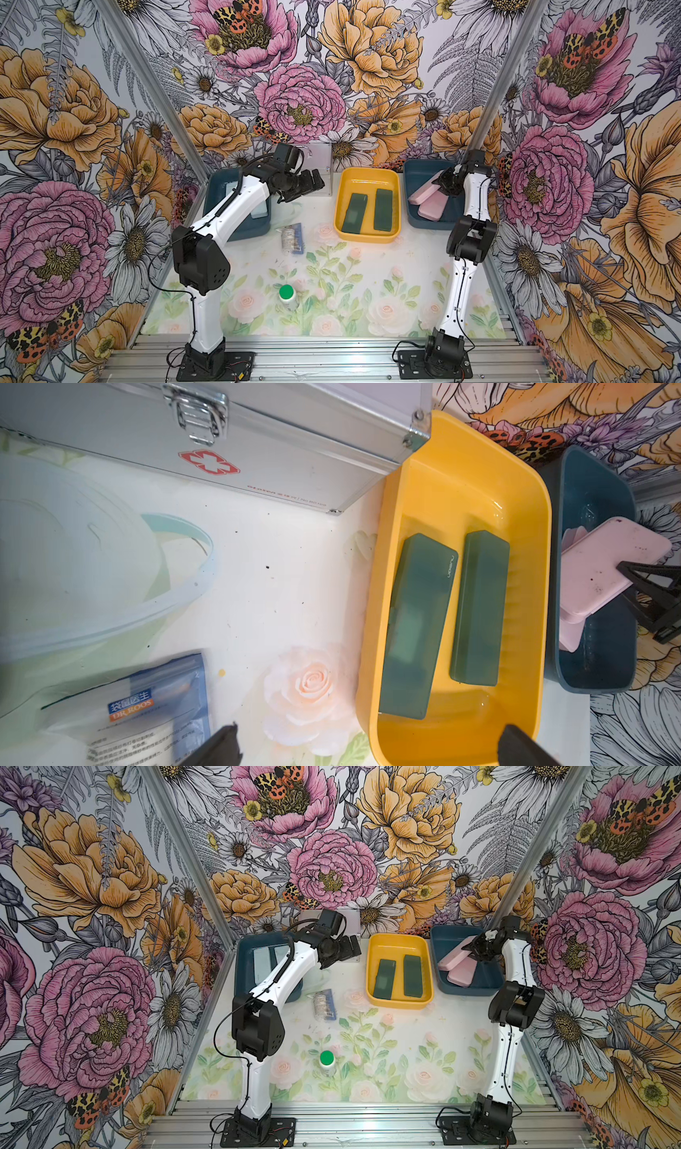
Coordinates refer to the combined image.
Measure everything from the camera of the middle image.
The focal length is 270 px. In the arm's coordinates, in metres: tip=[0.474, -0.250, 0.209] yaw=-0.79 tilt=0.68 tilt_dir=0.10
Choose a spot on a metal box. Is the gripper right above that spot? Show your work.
Metal box: at (288, 441)
Where the gripper would land: (283, 651)
Gap right in the picture ≈ -0.015 m
Gap up in the picture ≈ 0.144 m
Picture right, in the arm's axes = (cos(yaw), sin(yaw)) = (cos(-0.79), sin(-0.79)) = (0.704, -0.710)
Picture up, in the arm's axes = (-sin(yaw), cos(yaw)) = (0.710, 0.704)
Move = gap right * picture right + gap up * picture up = -0.015 * (0.704, -0.710) + 0.144 * (0.710, 0.704) = (0.092, 0.112) m
Goal = tip + move = (0.474, -0.250) + (0.092, 0.112) = (0.566, -0.138) m
Distance to move = sqrt(0.092^2 + 0.112^2) = 0.145 m
Lined up (within 0.02 m)? 0.145 >= 0.02, so no
